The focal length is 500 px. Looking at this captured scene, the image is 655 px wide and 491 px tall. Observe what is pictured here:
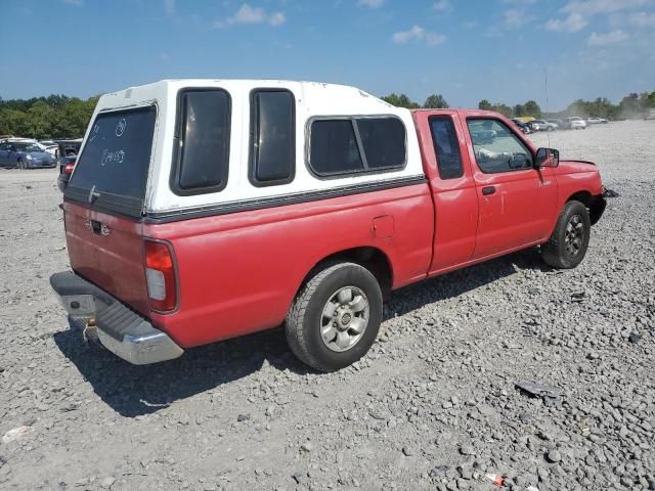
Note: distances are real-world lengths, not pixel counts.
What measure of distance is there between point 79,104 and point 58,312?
64.7m

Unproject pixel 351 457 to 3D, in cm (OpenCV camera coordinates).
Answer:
(14, 123, 291)

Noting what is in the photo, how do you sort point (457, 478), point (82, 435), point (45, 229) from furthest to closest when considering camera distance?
point (45, 229) > point (82, 435) > point (457, 478)

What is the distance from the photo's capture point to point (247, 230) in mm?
3104

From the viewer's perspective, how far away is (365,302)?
388cm

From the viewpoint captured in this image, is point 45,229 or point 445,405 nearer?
point 445,405

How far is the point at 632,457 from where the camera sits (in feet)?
9.12

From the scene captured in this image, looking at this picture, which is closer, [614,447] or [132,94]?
[614,447]

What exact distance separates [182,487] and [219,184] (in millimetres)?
1735

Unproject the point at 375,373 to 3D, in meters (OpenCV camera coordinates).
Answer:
(0.36, 0.98, 3.82)

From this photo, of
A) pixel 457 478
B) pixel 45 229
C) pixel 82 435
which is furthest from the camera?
pixel 45 229

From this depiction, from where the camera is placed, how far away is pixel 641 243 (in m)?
6.65

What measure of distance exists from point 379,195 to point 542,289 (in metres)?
2.52

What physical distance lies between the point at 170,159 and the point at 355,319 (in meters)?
1.83

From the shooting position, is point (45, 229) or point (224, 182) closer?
point (224, 182)

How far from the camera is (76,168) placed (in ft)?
13.2

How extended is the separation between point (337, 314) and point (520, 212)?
2.41 meters

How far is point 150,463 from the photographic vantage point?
115 inches

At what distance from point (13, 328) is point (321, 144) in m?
3.52

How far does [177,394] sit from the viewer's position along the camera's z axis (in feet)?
12.0

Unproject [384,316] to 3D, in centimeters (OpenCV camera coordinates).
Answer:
(55, 68, 481)

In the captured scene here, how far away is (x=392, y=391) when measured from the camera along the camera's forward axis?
11.7 ft

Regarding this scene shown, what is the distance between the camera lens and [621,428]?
9.91ft
